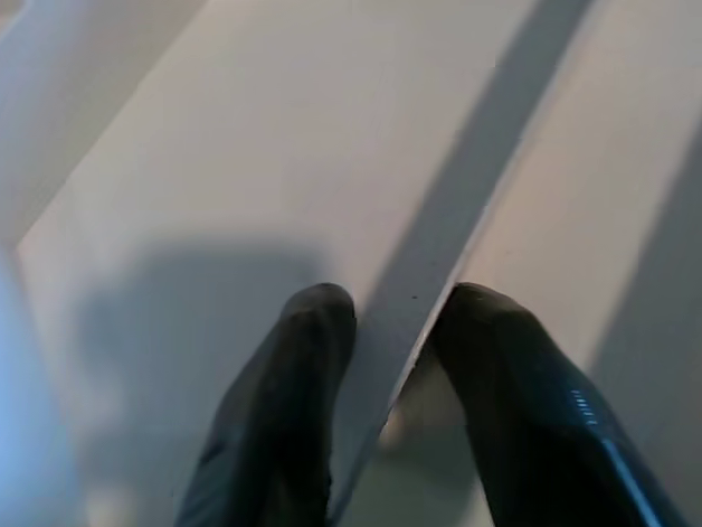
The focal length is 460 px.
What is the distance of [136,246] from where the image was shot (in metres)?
0.154

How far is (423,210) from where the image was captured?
115 mm

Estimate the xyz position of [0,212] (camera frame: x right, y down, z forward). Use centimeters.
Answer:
(-11.0, -1.6, 14.3)

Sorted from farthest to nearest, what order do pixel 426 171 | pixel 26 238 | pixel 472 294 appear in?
pixel 26 238, pixel 426 171, pixel 472 294

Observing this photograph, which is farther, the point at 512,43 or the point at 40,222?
the point at 40,222

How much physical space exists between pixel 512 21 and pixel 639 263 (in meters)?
0.076

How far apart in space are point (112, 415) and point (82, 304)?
45mm

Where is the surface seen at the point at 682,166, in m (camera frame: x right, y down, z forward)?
(0.077, -0.023, 0.104)

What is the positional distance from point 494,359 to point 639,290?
0.165 feet

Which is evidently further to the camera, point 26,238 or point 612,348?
point 26,238

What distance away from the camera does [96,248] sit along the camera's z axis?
0.163m

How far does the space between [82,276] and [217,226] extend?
6.1cm

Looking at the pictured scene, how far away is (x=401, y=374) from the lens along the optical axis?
3.77 inches

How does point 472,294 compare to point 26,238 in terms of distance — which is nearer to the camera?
point 472,294

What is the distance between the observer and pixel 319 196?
132 mm

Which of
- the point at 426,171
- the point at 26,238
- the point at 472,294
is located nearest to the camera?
the point at 472,294

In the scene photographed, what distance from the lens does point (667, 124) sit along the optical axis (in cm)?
10.8

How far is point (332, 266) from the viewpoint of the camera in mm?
124

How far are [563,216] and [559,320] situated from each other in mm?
26

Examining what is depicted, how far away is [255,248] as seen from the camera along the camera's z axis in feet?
0.444

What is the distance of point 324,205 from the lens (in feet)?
0.427

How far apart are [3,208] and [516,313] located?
0.528 feet

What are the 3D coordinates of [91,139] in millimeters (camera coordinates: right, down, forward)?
(-107, -51, 187)
